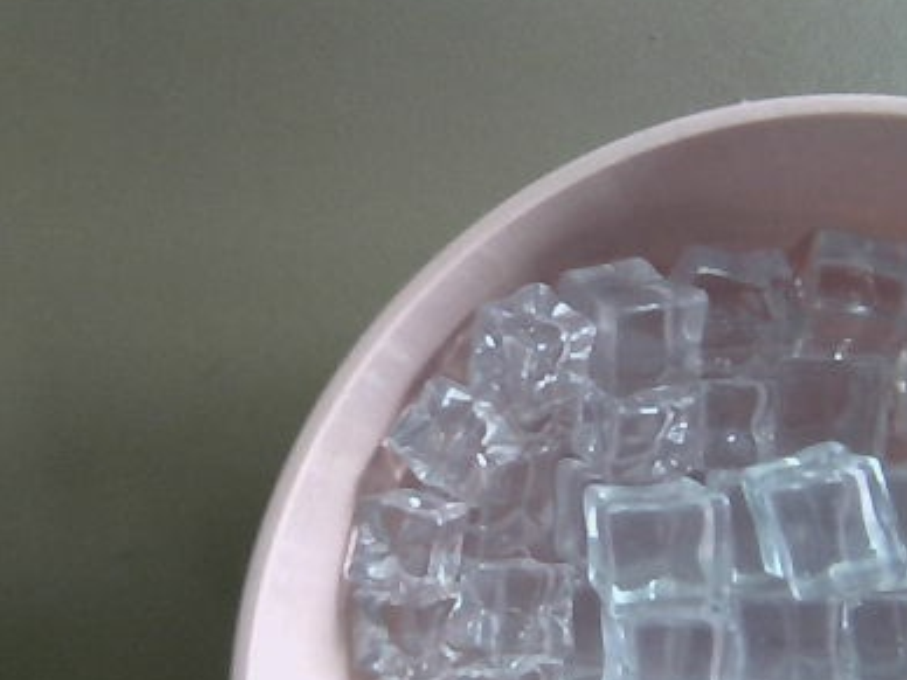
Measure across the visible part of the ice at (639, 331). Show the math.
Physical size ≈ 2.7 cm
Edge pixels: (624, 261), (651, 387)
Size in the image = √((651 − 624)² + (387 − 261)²) = 129 px
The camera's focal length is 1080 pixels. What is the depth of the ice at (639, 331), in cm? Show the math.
Distance = focal length × physical size / size in the image = 1080 × 2.7 / 129 = 22.6 cm
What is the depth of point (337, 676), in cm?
22.3
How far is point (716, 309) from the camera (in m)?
0.228
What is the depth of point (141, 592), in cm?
27.0
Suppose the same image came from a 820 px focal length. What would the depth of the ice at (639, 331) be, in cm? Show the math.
Distance = focal length × physical size / size in the image = 820 × 2.7 / 129 = 17.2 cm
